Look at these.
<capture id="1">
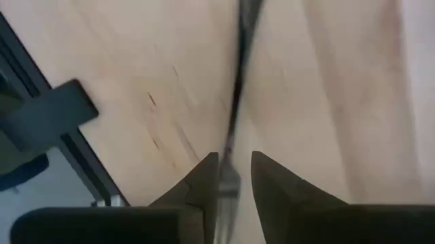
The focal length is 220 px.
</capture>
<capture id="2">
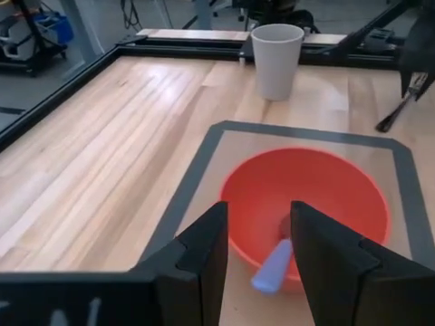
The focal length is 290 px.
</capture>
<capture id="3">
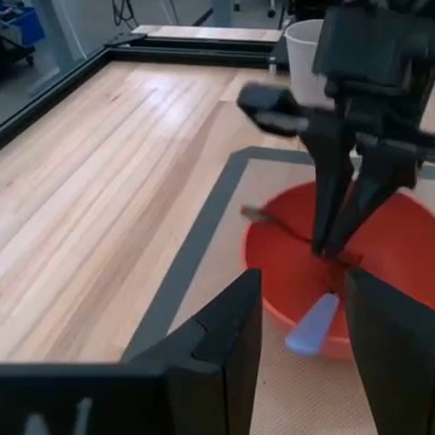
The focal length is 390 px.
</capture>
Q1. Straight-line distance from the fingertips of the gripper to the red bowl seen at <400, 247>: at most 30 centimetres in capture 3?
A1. yes

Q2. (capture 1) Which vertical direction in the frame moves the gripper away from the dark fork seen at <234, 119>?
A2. down

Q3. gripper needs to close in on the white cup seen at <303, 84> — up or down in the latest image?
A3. up

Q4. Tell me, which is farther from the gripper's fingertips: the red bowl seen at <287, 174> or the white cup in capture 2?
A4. the white cup

